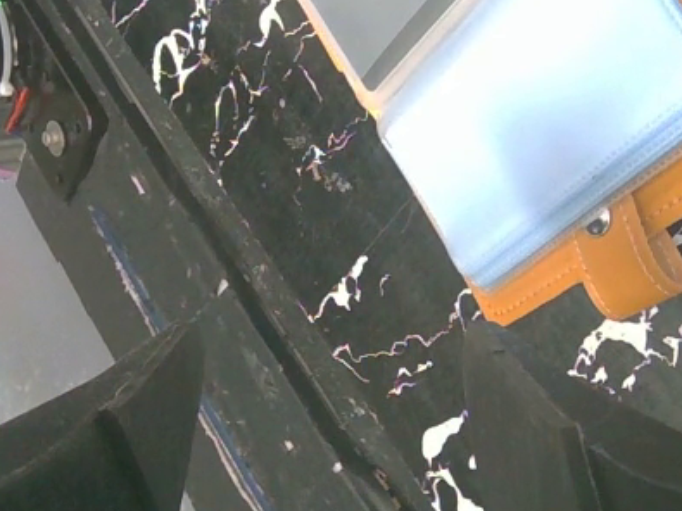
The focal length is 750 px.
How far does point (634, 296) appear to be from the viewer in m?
0.188

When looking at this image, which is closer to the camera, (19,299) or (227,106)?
(227,106)

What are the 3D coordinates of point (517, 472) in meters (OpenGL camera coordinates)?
(0.024, -0.030, -0.103)

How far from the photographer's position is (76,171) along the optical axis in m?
0.406

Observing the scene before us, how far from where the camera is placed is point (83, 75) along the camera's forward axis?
39.1cm

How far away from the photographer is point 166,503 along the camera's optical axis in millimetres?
117

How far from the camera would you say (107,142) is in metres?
0.389

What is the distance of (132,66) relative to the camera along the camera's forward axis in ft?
1.170

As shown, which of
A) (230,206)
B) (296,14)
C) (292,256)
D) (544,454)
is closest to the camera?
(544,454)

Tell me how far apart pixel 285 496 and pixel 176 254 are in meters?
0.125

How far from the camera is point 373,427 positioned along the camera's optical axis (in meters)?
0.292

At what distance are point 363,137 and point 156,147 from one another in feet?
0.450

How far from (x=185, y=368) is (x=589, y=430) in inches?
2.90

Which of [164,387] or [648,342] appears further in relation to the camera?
[648,342]

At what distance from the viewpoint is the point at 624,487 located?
0.213 ft

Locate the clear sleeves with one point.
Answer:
(549, 111)

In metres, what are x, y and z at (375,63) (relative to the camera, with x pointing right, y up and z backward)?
(0.011, 0.061, -0.237)

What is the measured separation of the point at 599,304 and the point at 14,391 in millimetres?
480
